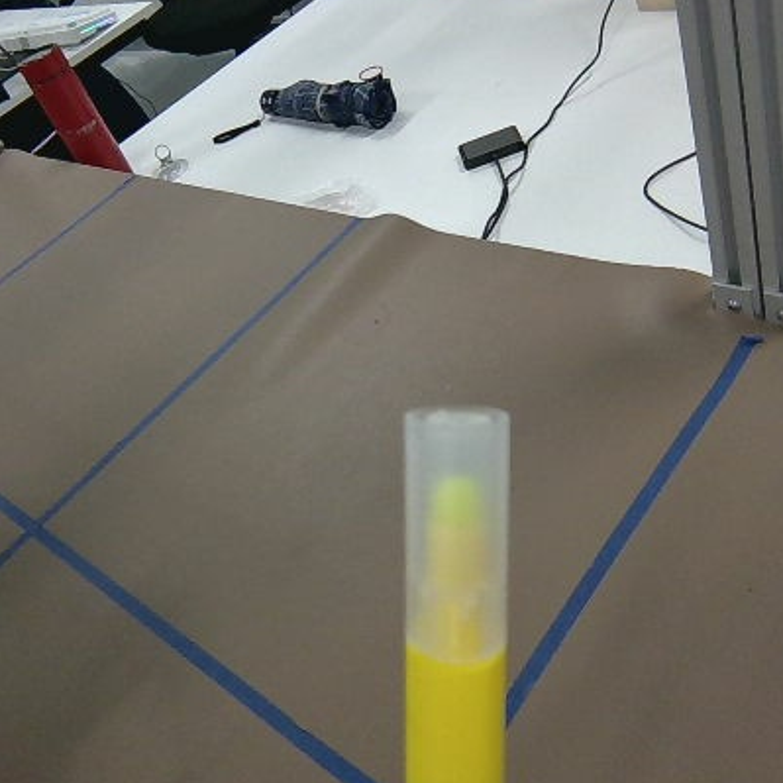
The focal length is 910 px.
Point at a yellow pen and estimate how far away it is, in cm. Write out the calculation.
Position in the image: (456, 448)
Edge pixels: (407, 620), (505, 620)
Apparent span = 505 - 407 = 98 px
True span ≈ 1.5 cm
Depth = focal length · true span / apparent span = 910 · 1.5 / 98 = 13.9 cm
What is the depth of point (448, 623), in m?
0.138
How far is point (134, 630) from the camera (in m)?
0.581
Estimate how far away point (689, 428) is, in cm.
54.3
